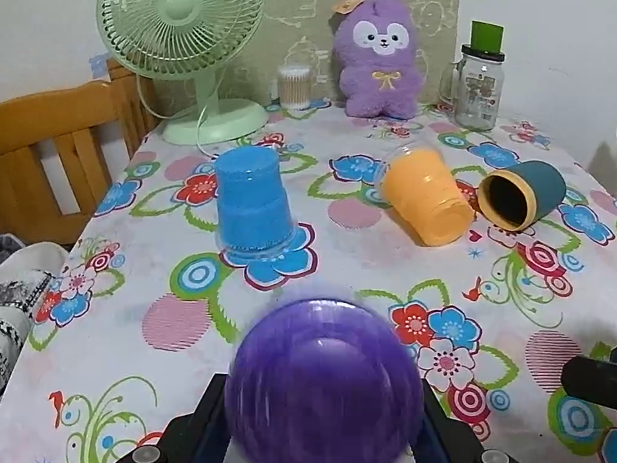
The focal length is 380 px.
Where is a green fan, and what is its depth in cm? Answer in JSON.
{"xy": [181, 2], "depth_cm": 33.1}
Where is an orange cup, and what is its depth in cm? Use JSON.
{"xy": [416, 182], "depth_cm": 31.6}
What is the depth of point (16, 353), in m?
0.37
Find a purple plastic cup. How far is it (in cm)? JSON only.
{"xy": [324, 387], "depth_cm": 9.1}
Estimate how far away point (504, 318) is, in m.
0.27
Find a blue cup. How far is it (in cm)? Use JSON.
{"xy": [252, 201], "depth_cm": 29.6}
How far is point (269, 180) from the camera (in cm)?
29.3
